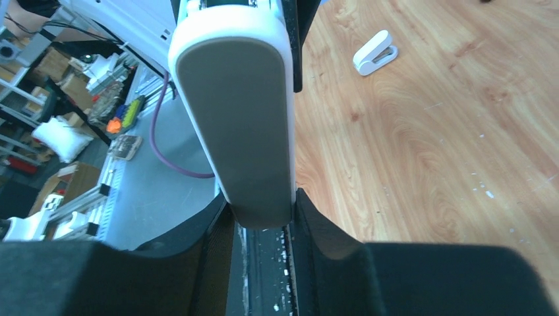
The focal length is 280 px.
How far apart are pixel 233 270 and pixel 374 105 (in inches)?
12.44

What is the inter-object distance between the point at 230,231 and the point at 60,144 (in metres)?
3.989

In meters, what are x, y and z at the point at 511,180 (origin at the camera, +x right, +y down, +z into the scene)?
(0.234, 0.024, 0.281)

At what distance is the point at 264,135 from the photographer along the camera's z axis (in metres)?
0.089

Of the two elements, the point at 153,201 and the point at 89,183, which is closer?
the point at 153,201

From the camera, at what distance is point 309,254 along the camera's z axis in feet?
0.245

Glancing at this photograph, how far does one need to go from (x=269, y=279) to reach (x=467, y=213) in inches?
9.64

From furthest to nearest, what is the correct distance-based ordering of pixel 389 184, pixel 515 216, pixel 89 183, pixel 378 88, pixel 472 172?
pixel 89 183
pixel 378 88
pixel 389 184
pixel 472 172
pixel 515 216

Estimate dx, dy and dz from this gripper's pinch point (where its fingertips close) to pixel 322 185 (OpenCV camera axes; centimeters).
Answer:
(6.9, 2.1, 25.1)

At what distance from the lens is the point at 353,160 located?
0.392 meters

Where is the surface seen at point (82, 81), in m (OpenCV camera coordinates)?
(-2.337, -0.896, 3.379)

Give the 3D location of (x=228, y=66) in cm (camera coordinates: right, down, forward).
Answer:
(-1.1, -2.0, 6.5)

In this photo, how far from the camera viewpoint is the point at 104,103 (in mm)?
1673

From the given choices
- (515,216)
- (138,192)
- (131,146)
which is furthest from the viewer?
(131,146)

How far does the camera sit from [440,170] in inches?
12.68

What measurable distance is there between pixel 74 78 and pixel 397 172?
4028mm

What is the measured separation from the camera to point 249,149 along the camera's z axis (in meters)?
0.095

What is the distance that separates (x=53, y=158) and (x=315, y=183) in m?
4.831

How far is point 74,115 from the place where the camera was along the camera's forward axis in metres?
3.272

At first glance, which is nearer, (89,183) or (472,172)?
(472,172)

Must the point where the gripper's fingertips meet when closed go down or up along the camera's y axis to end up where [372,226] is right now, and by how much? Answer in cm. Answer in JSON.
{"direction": "down", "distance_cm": 6.3}

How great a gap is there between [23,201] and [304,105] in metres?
3.675

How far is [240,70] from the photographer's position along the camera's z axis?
0.213 feet

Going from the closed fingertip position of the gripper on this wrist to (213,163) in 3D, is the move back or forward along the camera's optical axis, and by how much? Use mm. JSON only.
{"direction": "back", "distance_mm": 49}

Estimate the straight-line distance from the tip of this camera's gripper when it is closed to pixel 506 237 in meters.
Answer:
0.253

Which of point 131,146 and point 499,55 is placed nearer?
point 499,55

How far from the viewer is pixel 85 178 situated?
2026 mm
